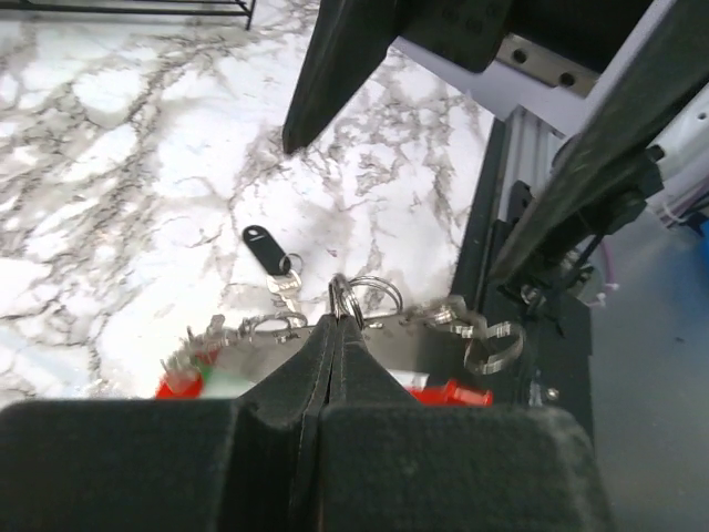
Could you figure out which of pixel [163, 180] and pixel [178, 20] is farther away?

Pixel [178, 20].

If I'm looking through this camera, how far away is pixel [510, 371]?

14.5 in.

Camera distance of pixel [533, 183]?

22.6 in.

Which one's nearer, pixel [586, 374] or pixel [52, 355]?

Pixel [52, 355].

